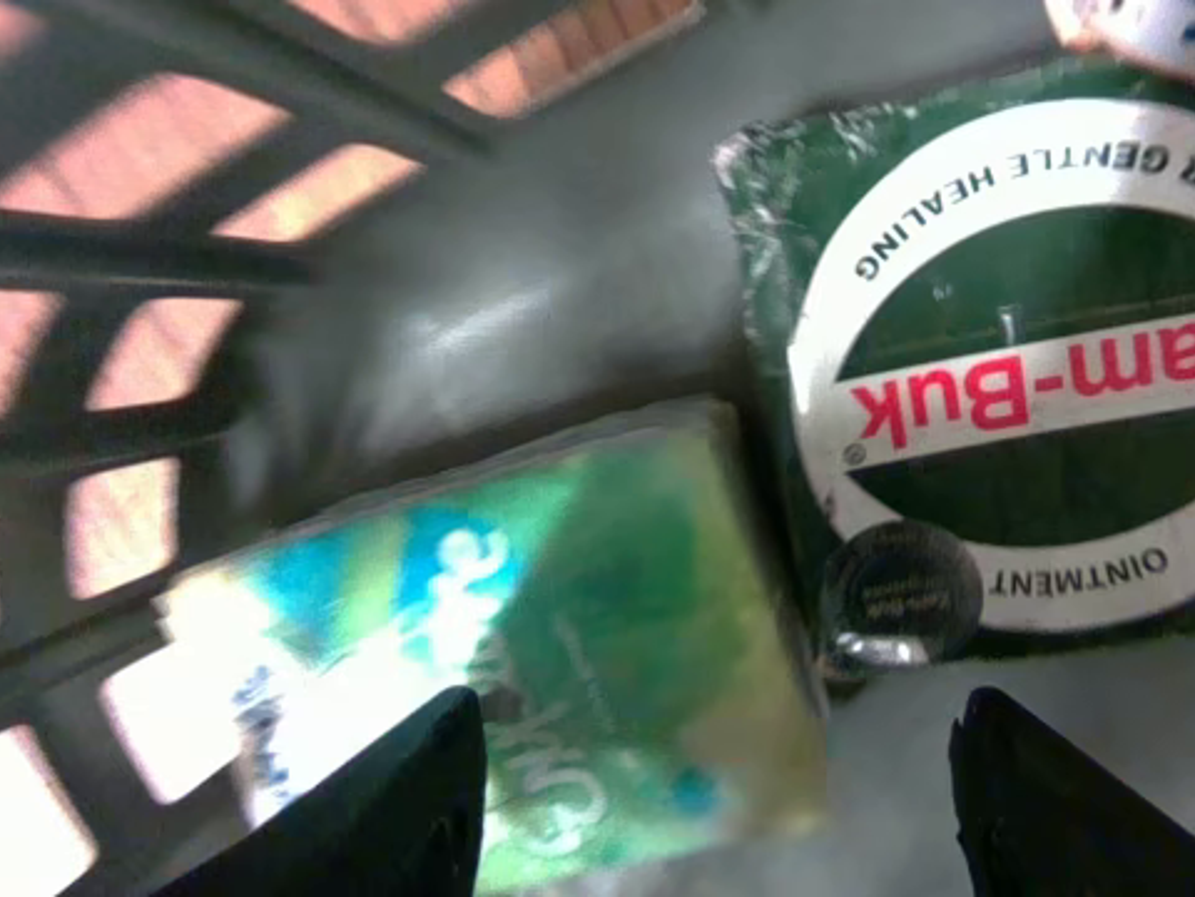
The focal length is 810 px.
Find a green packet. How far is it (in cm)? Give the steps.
Position in the image: (1069, 247)
Opposite edges: (1044, 69), (1113, 640)
Apparent size = √((1113 − 1044)² + (640 − 69)²) = 575 px
Physical size ≈ 6.1 cm
Distance from the camera = focal length × physical size ÷ apparent size = 810 × 6.1 ÷ 575 = 8.6 cm
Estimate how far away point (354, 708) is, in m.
0.10
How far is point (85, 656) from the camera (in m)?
0.10
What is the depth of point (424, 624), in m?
0.10
